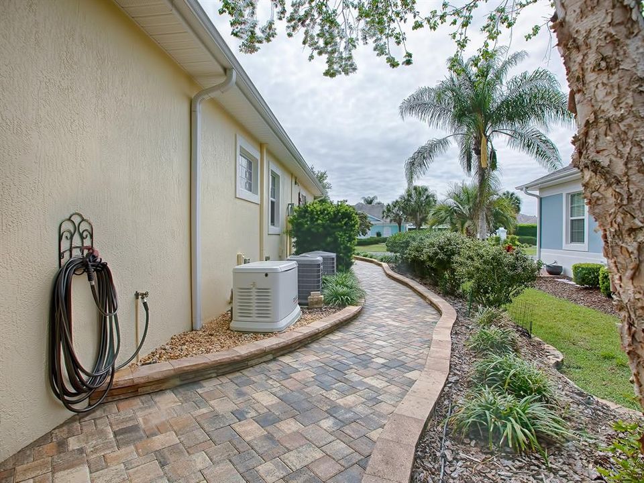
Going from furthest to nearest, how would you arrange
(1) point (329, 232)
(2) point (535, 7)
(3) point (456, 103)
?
(3) point (456, 103), (1) point (329, 232), (2) point (535, 7)

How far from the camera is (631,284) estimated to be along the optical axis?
120cm

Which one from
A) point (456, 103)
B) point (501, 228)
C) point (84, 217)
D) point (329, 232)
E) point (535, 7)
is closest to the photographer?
point (84, 217)

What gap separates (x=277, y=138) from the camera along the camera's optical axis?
21.9 feet

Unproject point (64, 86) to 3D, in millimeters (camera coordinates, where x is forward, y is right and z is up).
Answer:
(2330, -1795, 1081)

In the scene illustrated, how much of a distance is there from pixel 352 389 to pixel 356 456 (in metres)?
0.87

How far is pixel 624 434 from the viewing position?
2402 mm

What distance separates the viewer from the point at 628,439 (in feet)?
6.61

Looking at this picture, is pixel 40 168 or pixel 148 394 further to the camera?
pixel 148 394

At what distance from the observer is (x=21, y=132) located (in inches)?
79.2

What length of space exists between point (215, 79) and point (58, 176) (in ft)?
8.08

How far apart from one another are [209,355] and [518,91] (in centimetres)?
1314

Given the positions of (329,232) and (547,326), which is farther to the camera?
(329,232)

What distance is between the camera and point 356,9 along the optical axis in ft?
14.5

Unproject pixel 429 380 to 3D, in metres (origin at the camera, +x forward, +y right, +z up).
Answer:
(2.85, 0.92, -1.19)

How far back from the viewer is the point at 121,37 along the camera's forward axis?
9.52 ft

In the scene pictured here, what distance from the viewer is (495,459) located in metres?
2.05

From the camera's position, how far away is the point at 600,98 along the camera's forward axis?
1.25 meters

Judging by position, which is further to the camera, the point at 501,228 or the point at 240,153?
the point at 501,228

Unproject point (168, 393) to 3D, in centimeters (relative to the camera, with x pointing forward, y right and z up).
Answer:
(274, -125, -124)

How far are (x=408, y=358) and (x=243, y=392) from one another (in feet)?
5.88

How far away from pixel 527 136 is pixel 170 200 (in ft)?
41.4

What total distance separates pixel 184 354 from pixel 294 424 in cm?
157
